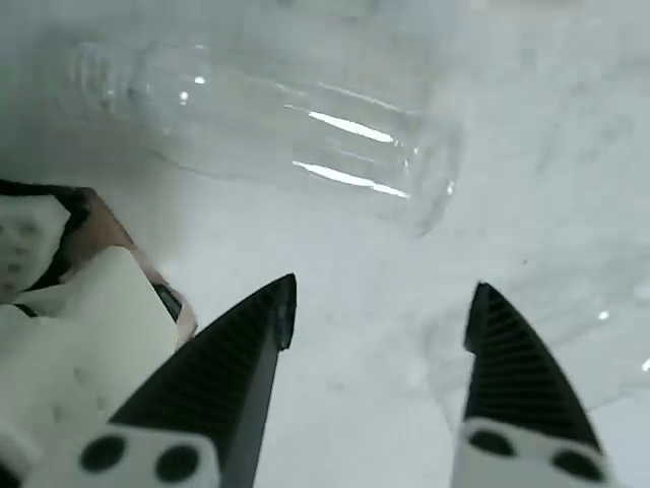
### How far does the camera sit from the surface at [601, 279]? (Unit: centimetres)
The distance between the lens and the surface at [601, 279] is 21.0 cm.

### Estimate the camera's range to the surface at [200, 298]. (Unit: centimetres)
Measured from the camera, the surface at [200, 298] is 20.6 cm away.

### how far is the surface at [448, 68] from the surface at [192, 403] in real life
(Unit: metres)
The straight-line distance between the surface at [192, 403] and the surface at [448, 68] is 0.141 m.

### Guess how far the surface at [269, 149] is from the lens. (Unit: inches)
The camera is separated from the surface at [269, 149] by 6.9 in.

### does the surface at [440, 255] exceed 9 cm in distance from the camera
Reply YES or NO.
YES

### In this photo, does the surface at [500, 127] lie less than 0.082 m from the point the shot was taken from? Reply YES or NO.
NO

